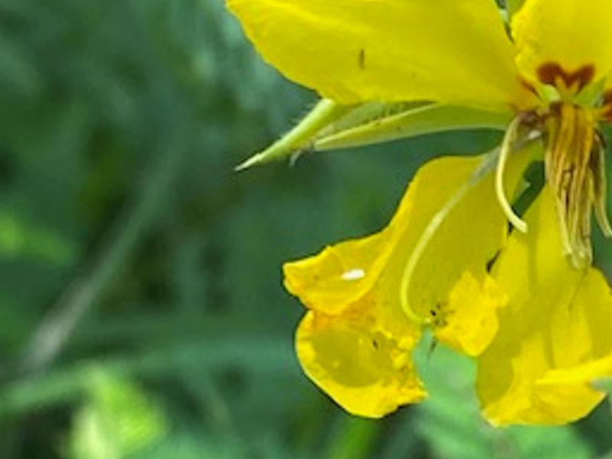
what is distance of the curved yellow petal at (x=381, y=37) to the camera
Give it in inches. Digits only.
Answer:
7
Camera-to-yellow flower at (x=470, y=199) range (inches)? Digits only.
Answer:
7
